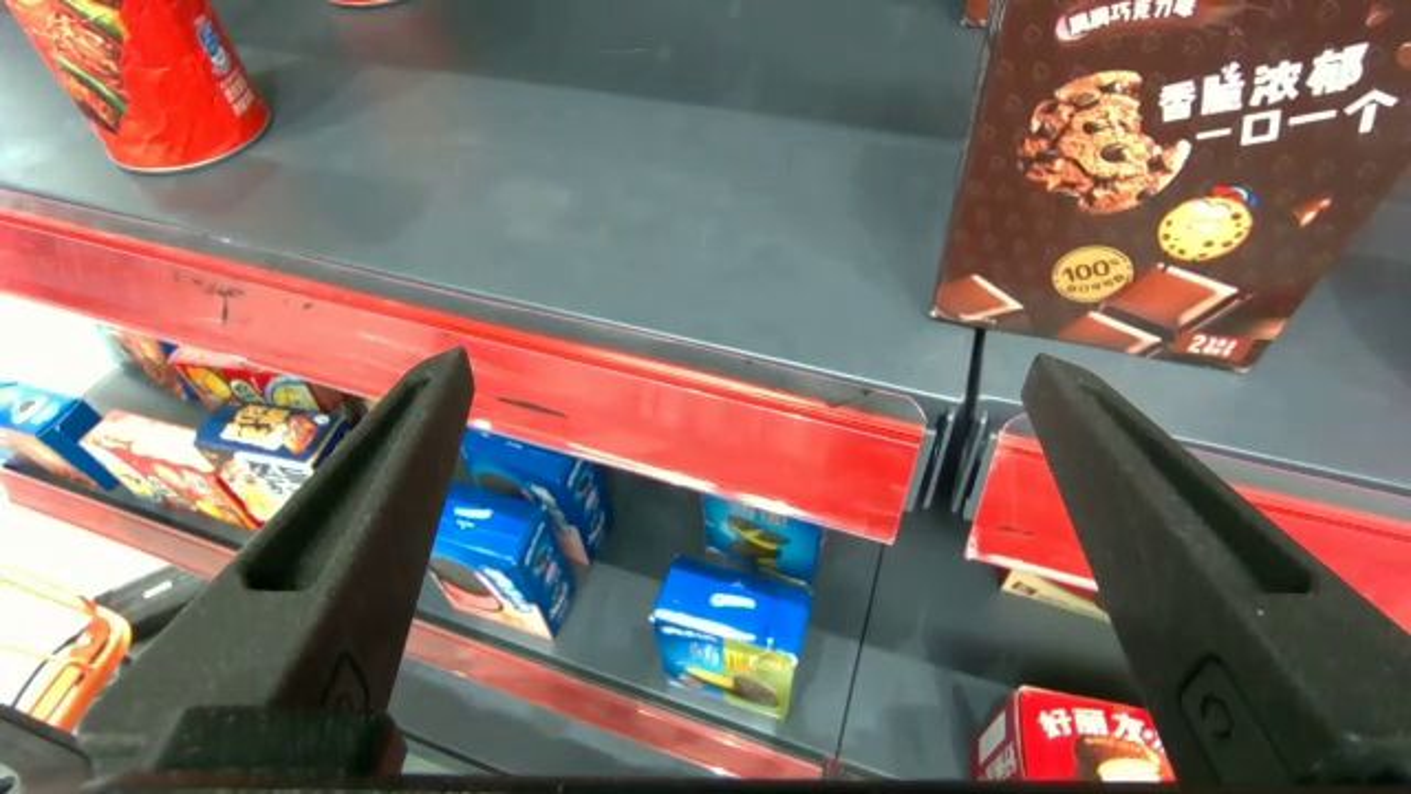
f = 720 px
Which is the far one, the tall red cardboard can at (x=139, y=54) or the waffle box at (x=728, y=616)?

waffle box

Determine whether the waffle box at (x=728, y=616) is narrower than 0.2 m. Return a boolean.

true

What's the camera depth reading for the brown box at (x=1187, y=155) (meters)? Round it. Just the number.

0.16

